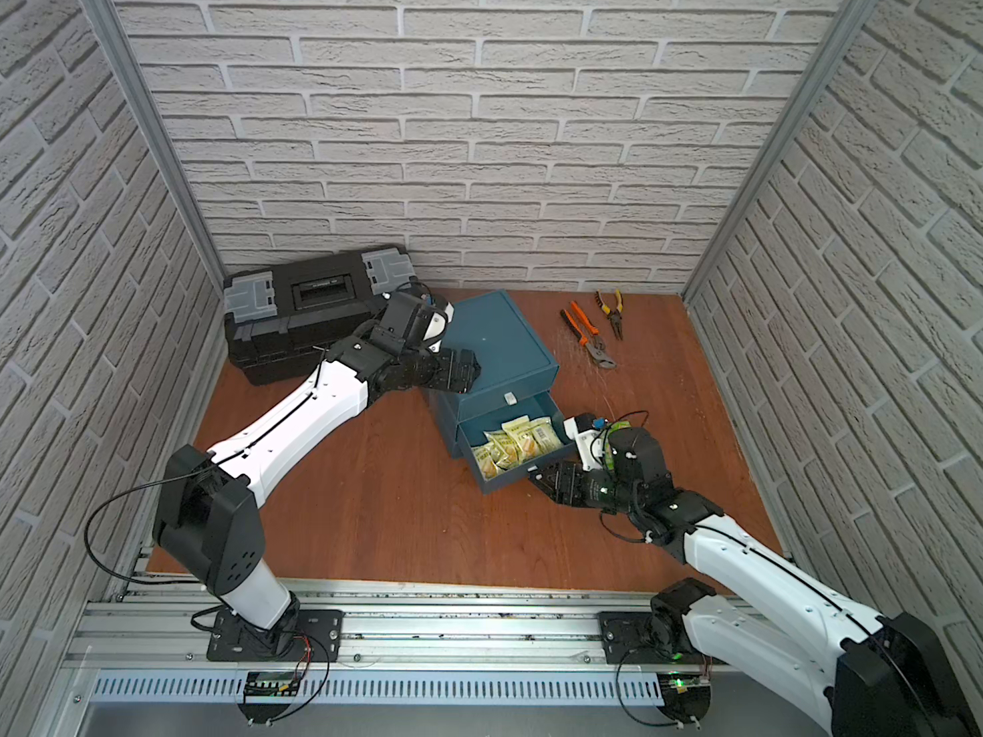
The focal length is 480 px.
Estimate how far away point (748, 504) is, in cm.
90.3
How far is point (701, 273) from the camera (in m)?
1.183
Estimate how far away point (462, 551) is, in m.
0.843
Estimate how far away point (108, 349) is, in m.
0.816
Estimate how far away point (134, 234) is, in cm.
89.0
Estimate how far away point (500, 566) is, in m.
0.830
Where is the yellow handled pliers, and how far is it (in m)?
(616, 315), 1.185 m
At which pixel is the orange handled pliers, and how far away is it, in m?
(589, 335), 1.145 m
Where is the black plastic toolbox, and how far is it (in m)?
(278, 322), 0.938 m
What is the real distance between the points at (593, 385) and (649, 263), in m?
0.372
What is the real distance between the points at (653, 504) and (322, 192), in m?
0.863
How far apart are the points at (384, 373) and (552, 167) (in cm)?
65.7
